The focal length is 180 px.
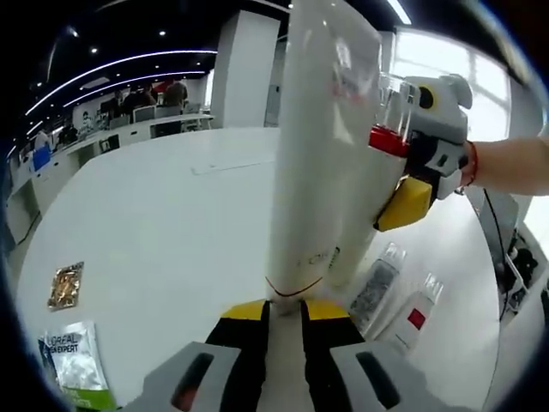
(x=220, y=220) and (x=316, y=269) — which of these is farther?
(x=220, y=220)

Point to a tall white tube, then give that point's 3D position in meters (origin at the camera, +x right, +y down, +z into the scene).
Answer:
(322, 155), at (0.014, -0.021, 0.060)

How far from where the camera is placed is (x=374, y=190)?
0.096 m

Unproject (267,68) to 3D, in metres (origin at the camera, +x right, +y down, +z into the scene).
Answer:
(-0.210, -2.022, 1.854)

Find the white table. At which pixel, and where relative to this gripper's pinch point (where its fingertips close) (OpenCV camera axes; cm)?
[172, 224], offset (-12.8, -4.1, 6.3)

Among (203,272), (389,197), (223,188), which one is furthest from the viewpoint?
(223,188)

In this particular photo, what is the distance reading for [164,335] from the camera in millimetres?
88

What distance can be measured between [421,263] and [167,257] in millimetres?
297

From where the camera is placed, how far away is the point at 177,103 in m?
2.159

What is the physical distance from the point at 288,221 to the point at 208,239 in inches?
5.14

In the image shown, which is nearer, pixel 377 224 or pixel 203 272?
pixel 377 224

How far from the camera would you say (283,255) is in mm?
86

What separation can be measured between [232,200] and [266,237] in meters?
0.087

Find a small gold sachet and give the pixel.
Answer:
(65, 285)

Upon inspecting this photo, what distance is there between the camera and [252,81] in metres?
1.869

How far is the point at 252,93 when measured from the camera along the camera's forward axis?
6.478 feet

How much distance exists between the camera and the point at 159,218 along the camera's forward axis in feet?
0.625

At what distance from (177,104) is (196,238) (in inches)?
123.68

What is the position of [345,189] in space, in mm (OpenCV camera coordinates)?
(28, -12, 78)

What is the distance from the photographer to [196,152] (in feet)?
1.390
